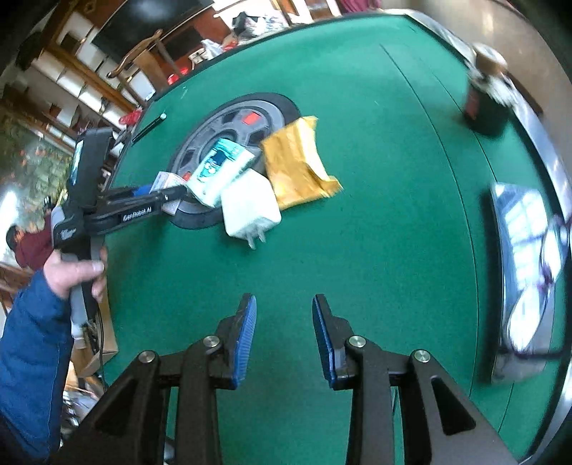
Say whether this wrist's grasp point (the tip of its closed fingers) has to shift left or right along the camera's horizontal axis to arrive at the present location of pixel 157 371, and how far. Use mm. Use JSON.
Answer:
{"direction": "left", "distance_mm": 45}

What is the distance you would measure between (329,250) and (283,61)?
36.0 cm

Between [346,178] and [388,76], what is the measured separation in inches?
7.07

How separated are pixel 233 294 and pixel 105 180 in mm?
2204

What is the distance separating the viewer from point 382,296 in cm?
14.6

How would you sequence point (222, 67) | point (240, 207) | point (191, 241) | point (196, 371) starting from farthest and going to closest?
point (222, 67), point (191, 241), point (240, 207), point (196, 371)

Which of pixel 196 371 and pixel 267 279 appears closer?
pixel 196 371

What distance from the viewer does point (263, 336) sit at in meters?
0.173

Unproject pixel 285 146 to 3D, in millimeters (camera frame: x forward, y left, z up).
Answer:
(181, -1, 85)

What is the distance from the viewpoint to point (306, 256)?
18.0cm

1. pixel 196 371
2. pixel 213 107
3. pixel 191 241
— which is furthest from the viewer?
pixel 213 107

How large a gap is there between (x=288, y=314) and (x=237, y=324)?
0.087m

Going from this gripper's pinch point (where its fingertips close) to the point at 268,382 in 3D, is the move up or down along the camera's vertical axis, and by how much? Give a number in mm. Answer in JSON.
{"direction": "down", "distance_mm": 81}

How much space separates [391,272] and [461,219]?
76 millimetres

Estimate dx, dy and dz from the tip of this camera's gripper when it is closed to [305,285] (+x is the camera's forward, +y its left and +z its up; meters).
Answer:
(0.043, -0.017, 0.002)

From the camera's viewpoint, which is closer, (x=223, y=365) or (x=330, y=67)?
(x=223, y=365)

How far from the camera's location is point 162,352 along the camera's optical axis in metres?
0.213

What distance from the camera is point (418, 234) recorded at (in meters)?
0.147

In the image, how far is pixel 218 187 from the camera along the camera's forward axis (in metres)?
0.228

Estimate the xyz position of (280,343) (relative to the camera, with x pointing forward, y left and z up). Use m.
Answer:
(0.166, 0.003, -0.082)

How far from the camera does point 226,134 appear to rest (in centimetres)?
27.8

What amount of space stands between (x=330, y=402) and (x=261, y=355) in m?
0.070

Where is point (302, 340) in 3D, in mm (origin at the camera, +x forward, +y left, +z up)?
(159, -15, -76)

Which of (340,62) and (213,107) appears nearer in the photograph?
(340,62)

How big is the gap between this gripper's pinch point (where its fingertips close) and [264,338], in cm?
6.4

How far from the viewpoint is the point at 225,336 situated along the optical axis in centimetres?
8.1

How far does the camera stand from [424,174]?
15.6cm
